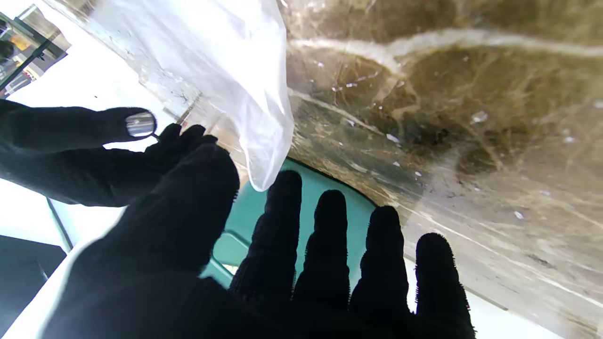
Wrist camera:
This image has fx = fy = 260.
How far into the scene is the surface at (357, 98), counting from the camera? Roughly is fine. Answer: The distance between the lens and the surface at (357, 98) is 0.11 m.
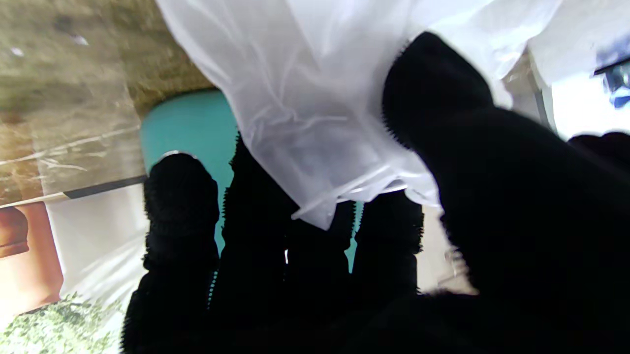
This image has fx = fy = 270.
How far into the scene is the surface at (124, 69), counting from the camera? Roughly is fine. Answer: The distance between the lens and the surface at (124, 69) is 0.13 m.
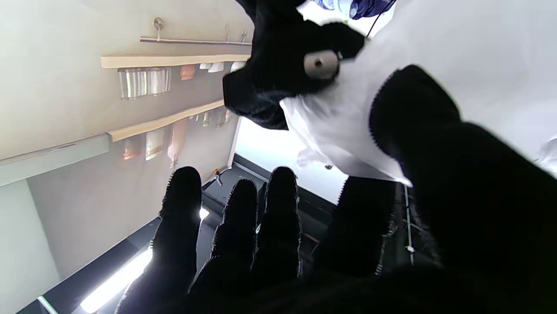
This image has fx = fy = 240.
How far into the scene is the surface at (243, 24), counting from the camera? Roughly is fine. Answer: The distance between the lens and the surface at (243, 24) is 0.91 m.
